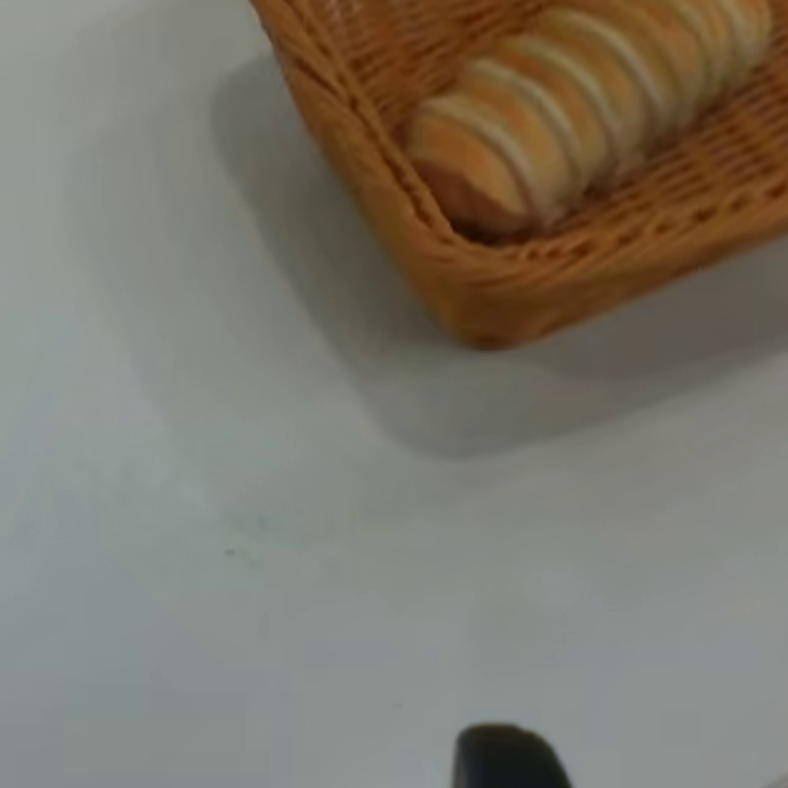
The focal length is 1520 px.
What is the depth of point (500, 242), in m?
0.54
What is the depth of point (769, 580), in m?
0.49
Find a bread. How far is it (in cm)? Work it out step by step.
Location: (558, 110)
Edge pixels: (543, 13), (643, 152)
Apparent span = √((643 - 543)² + (152 - 13)²) = 171 px
Real span ≈ 6.1 cm
Distance = focal length · real span / apparent span = 1520 · 6.1 / 171 = 54.2 cm
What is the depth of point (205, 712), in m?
0.47
